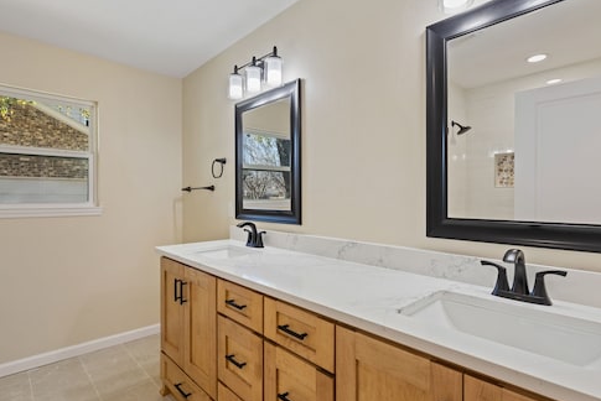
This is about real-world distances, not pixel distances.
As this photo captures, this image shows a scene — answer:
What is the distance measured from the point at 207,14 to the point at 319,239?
5.27ft

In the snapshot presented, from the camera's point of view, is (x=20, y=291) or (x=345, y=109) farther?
(x=20, y=291)

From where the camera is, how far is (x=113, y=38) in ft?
8.17

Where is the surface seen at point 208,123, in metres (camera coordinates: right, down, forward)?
(-0.78, -0.67, 2.92)

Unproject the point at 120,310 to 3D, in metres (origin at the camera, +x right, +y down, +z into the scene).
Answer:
(-1.53, 0.94, 2.98)

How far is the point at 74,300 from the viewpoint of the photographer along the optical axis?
2.74 m

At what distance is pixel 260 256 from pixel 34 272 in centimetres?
186

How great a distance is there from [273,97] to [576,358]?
6.34 feet

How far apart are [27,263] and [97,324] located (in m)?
0.72

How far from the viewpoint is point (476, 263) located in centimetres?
121

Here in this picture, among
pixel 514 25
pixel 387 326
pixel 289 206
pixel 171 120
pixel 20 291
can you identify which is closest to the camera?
pixel 387 326

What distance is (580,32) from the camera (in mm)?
1013

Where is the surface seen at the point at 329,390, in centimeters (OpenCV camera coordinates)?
(9, 58, 103)

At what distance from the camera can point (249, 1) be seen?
203cm

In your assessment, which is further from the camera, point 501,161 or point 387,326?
point 501,161

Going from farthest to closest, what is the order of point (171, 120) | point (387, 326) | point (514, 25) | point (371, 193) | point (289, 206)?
point (171, 120), point (289, 206), point (371, 193), point (514, 25), point (387, 326)

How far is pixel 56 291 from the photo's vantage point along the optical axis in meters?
2.66

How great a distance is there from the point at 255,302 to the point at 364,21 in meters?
1.40

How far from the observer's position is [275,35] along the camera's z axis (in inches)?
85.4

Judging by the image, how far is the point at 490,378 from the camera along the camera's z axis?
0.69 metres

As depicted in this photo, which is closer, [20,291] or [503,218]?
[503,218]

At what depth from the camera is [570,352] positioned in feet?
2.89

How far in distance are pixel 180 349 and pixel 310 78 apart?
1.71 m
